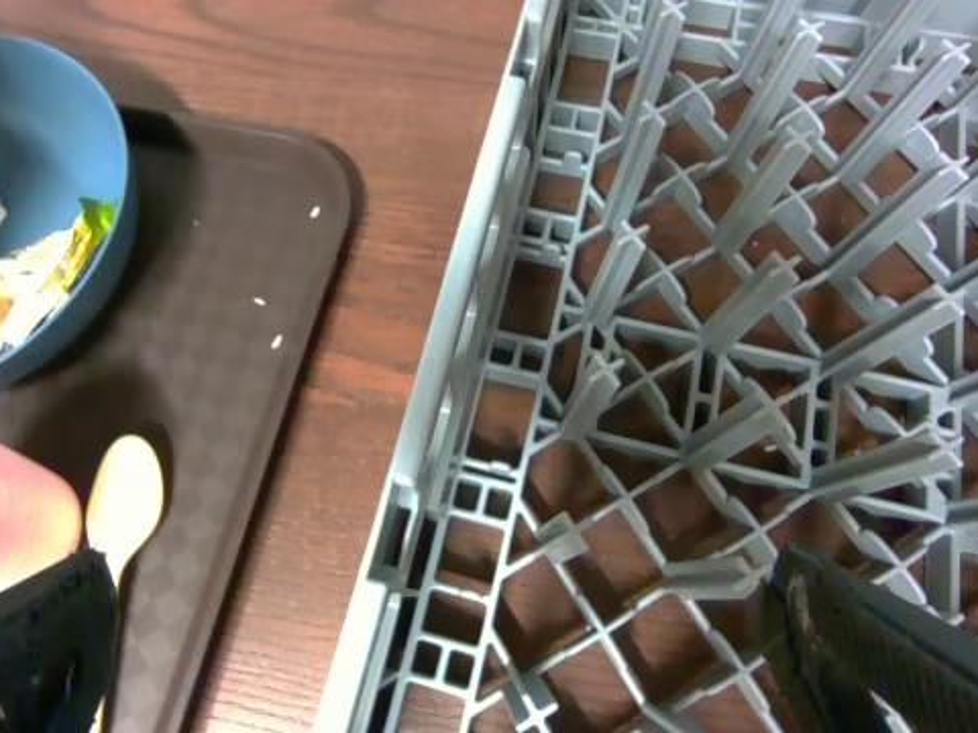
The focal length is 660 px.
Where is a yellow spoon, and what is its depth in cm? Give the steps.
Pixel: (123, 512)
Opposite edges: (91, 501), (158, 519)
Apparent size = √((158 - 91)² + (519 - 501)²) = 69 px
True size ≈ 3.2 cm
Depth = focal length · true size / apparent size = 660 · 3.2 / 69 = 30.6 cm
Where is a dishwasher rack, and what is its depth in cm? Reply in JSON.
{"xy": [752, 359], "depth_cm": 29.6}
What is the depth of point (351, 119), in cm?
37.2
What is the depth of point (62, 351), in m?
0.332
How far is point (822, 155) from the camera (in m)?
0.326
